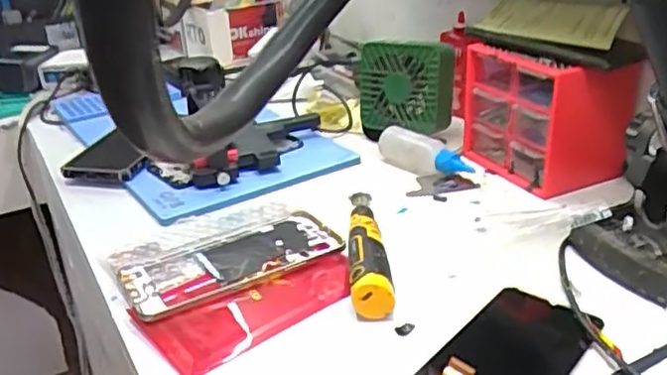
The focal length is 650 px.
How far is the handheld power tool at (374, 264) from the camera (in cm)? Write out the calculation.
Edges: (360, 192), (376, 321)
Actual size across the line of sight ≈ 10.2 cm
Size in pixels = √((376 - 360)² + (321 - 192)²) = 130 px
Depth = focal length × actual size / size in pixels = 650 × 10.2 / 130 = 51.0 cm
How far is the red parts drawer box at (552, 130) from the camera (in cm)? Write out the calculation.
Edges: (463, 114), (633, 114)
Actual size across the line of sight ≈ 16.4 cm
Size in pixels = 633 - 463 = 170 px
Depth = focal length × actual size / size in pixels = 650 × 16.4 / 170 = 62.7 cm
